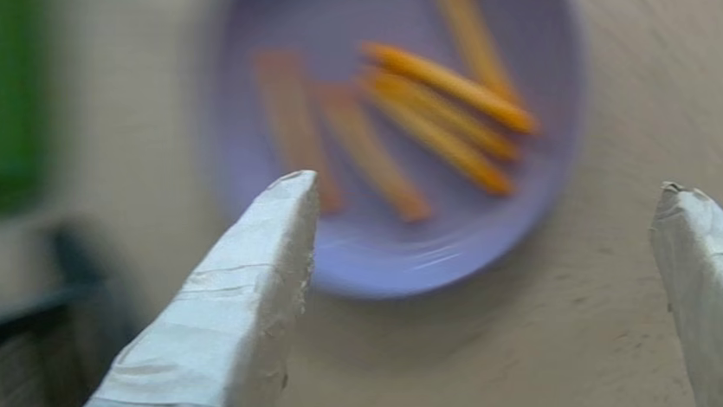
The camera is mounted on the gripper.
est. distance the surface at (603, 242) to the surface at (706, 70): 4 inches
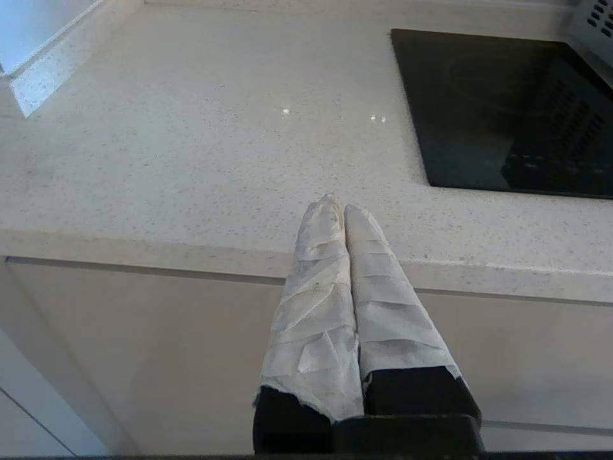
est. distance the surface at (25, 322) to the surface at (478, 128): 22 inches
